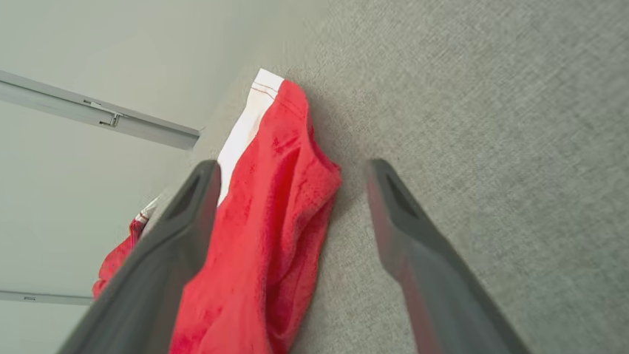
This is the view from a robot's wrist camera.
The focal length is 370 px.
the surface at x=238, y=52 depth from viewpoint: 27.2 in.
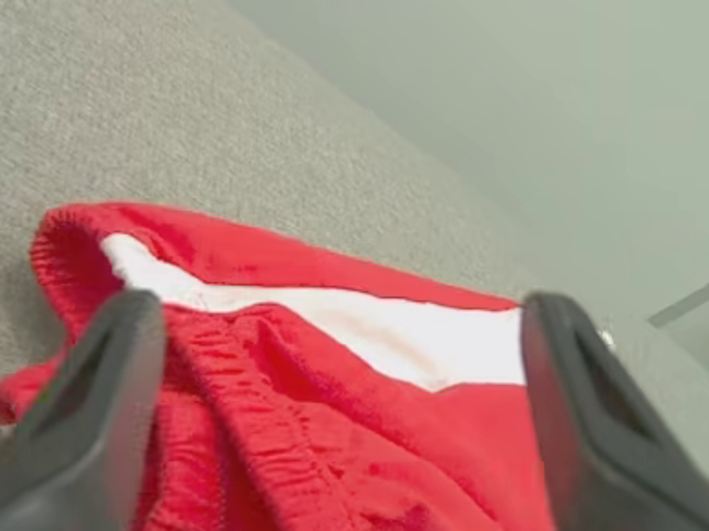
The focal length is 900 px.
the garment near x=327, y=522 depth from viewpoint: 6.3 in.
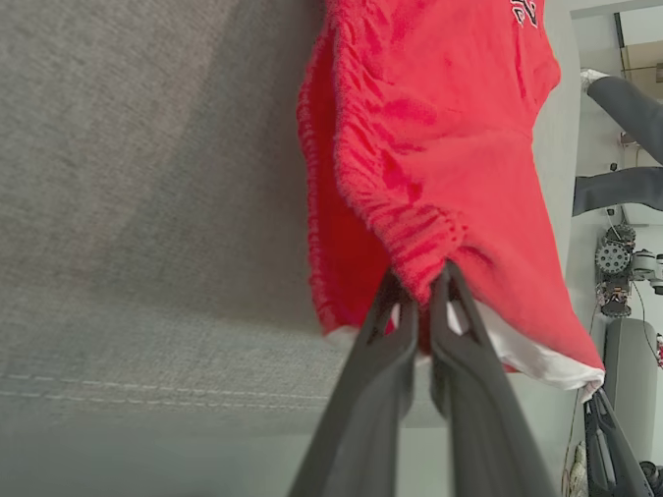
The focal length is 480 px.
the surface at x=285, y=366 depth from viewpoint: 8.3 in.
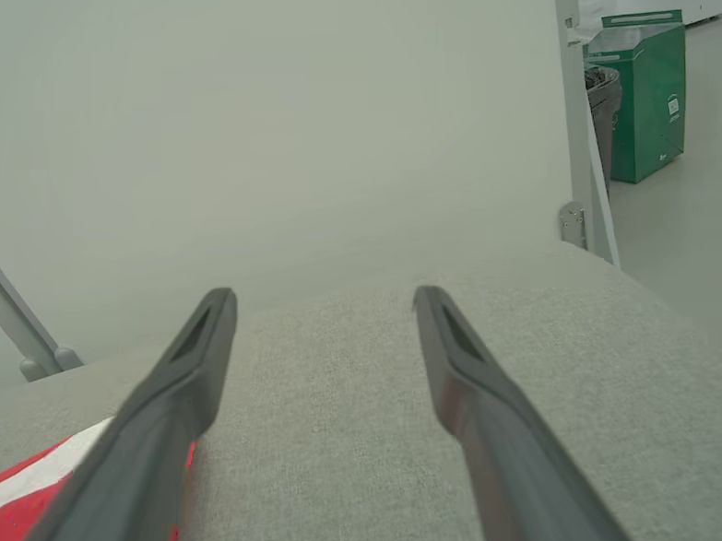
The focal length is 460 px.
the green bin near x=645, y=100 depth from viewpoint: 45.1 in.
